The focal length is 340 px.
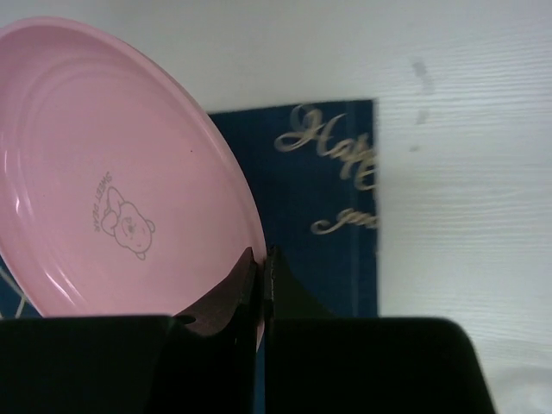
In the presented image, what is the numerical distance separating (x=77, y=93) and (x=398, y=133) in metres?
0.20

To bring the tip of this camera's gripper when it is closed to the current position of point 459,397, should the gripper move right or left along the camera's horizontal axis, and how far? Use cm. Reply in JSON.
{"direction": "right", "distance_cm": 2.1}

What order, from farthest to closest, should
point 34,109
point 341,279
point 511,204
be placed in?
1. point 341,279
2. point 511,204
3. point 34,109

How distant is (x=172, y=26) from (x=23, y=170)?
166mm

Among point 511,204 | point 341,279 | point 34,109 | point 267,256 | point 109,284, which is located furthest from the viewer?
point 341,279

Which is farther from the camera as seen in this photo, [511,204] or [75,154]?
[511,204]

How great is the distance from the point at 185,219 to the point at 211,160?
38 mm

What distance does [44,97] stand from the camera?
167mm

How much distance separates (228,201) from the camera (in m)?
0.15

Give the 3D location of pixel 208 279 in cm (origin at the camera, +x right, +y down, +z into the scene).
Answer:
(-3.5, 3.6, 17.3)

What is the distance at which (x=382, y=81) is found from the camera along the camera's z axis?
239 mm

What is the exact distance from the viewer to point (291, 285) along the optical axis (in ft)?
0.32

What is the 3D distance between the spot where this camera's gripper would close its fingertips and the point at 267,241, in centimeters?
13.6

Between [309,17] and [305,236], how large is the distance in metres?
0.16

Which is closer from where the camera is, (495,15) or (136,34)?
(495,15)

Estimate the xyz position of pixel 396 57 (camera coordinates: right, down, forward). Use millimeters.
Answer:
(82, -105, 234)

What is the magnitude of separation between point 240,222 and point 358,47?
0.549 ft

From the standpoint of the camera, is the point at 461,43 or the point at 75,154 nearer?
the point at 75,154

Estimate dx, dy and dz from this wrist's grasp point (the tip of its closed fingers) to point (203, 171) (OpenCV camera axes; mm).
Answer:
(-28, -36, 3)

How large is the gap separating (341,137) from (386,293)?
0.411 feet

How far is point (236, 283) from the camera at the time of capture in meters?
0.10

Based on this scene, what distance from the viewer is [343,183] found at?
0.26 meters

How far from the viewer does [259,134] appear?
0.27 meters

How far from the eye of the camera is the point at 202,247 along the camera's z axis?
16.9cm

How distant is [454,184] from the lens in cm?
23.7

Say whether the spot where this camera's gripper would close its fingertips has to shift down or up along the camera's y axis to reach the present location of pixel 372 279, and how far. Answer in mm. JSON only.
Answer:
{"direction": "down", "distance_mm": 35}

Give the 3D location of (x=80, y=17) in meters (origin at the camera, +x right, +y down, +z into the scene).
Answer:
(-0.179, -0.174, 0.305)
